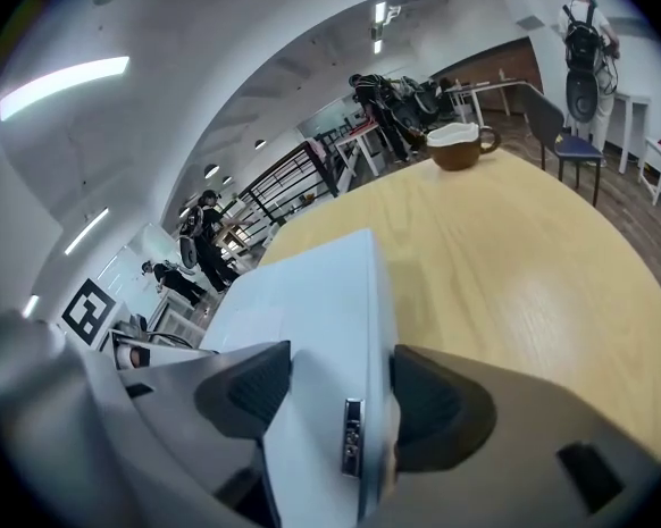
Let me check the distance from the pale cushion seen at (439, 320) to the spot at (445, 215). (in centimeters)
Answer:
I can't spot any pale cushion.
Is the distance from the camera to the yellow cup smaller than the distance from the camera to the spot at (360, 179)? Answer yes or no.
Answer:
I don't see any yellow cup in this image.
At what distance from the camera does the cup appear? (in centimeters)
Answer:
From the look of it, the cup is 19.9 cm from the camera.
